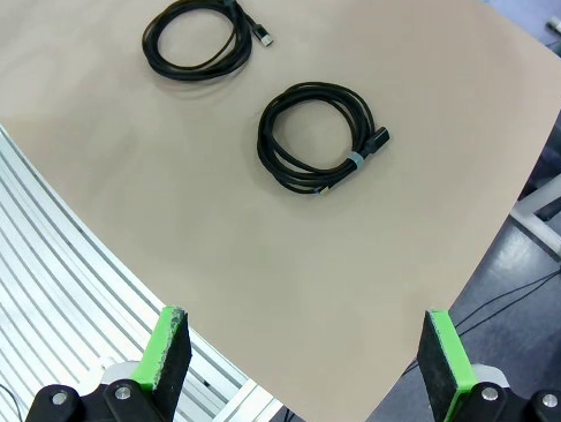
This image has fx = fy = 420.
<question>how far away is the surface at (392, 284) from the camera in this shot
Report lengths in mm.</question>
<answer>About 432 mm from the camera.</answer>
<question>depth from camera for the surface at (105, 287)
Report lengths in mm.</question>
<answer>Approximately 598 mm.</answer>
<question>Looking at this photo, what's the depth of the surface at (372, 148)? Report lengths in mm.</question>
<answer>I'd say 453 mm.</answer>
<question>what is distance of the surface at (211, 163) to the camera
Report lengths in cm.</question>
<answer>Looks like 48.0 cm.</answer>
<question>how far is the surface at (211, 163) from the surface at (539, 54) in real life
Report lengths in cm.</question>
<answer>~49.0 cm</answer>
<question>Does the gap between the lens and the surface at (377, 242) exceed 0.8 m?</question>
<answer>No.</answer>
